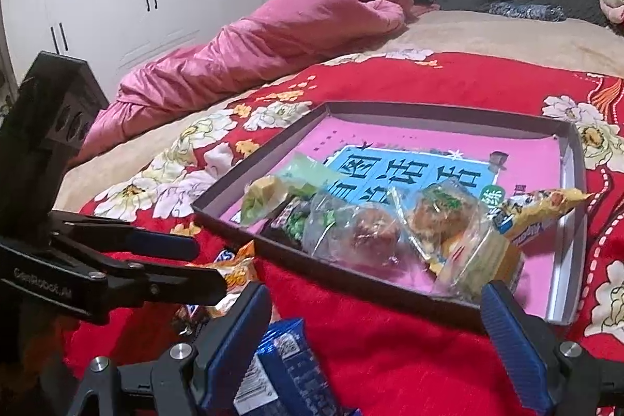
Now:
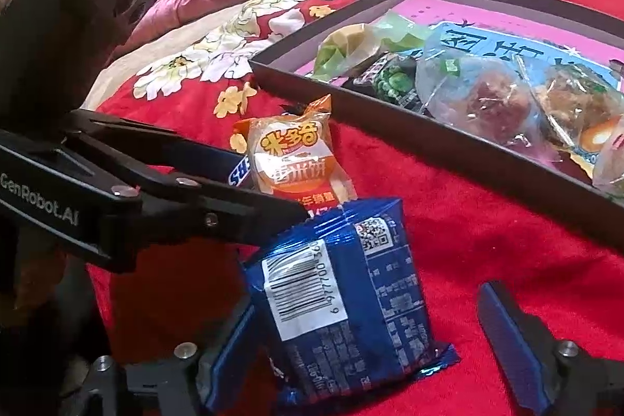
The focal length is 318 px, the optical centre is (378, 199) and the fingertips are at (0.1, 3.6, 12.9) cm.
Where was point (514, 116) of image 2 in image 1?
[384, 244]
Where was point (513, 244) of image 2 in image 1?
[391, 337]
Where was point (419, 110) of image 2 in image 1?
[312, 254]
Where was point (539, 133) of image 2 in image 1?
[409, 249]
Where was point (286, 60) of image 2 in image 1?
[220, 200]
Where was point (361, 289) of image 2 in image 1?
[284, 379]
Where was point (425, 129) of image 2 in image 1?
[319, 268]
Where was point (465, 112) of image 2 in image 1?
[348, 247]
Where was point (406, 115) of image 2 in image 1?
[305, 258]
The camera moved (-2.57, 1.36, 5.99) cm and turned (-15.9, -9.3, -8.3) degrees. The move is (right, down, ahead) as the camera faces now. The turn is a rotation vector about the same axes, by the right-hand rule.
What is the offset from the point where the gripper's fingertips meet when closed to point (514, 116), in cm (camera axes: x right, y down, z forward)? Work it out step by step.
In image 1: (384, 244)
Lens distortion: too large to triangulate
Estimated depth ≈ 13.1 cm
Right of the camera ≈ 6.1 cm
Down from the camera ≈ -3.7 cm
From the fingertips = (right, down, depth) - fingertips = (6.1, -3.7, 13.1) - (0.1, 3.6, 12.9) = (6.0, -7.3, 0.2) cm
Between the fingers? no
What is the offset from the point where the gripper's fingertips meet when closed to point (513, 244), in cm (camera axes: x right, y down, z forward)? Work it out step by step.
In image 1: (391, 337)
Lens distortion: too large to triangulate
Estimated depth ≈ 11.0 cm
Right of the camera ≈ 5.0 cm
Down from the camera ≈ 1.7 cm
From the fingertips = (right, down, depth) - fingertips = (5.0, 1.7, 11.0) - (0.1, 3.6, 12.9) = (4.9, -1.9, -1.9) cm
Between the fingers? no
